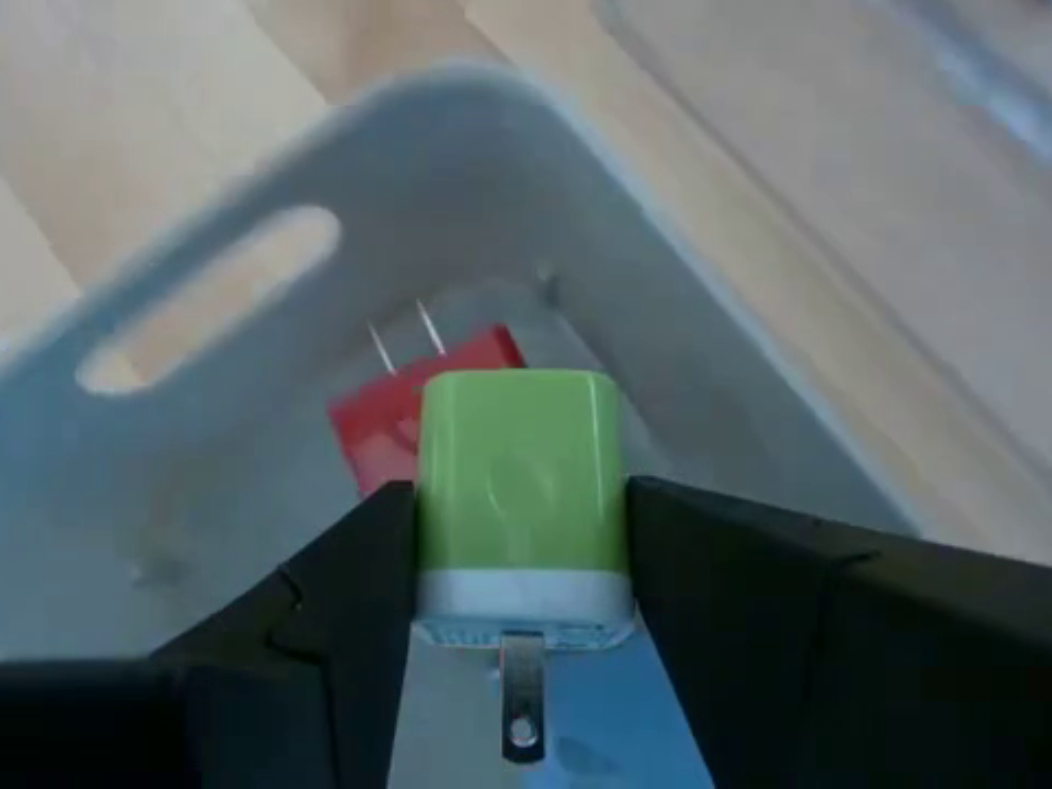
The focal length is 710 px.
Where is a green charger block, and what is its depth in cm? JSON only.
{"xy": [518, 487], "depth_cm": 10.1}
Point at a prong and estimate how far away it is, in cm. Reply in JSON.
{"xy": [518, 713], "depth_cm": 9.3}
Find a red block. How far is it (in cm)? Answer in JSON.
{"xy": [384, 417], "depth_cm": 14.7}
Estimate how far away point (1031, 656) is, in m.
0.04
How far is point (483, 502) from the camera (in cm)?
10.0
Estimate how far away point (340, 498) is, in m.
0.19
